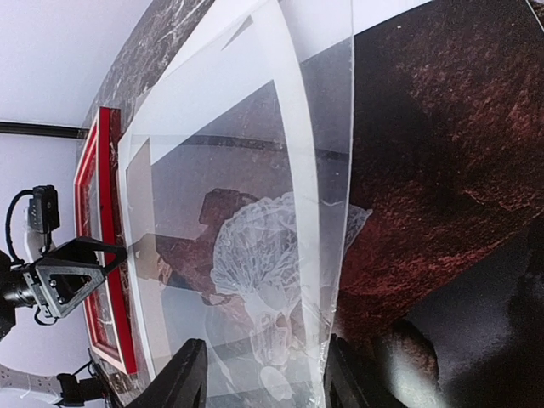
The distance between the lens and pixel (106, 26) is 40.5 centimetres.
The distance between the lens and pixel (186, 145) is 21.7 centimetres.
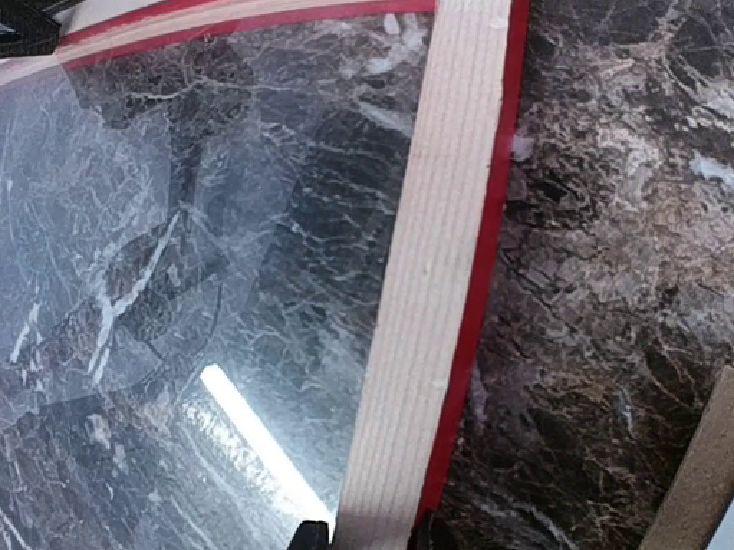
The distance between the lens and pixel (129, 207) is 15.5 centimetres.
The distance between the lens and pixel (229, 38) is 14.5 centimetres.
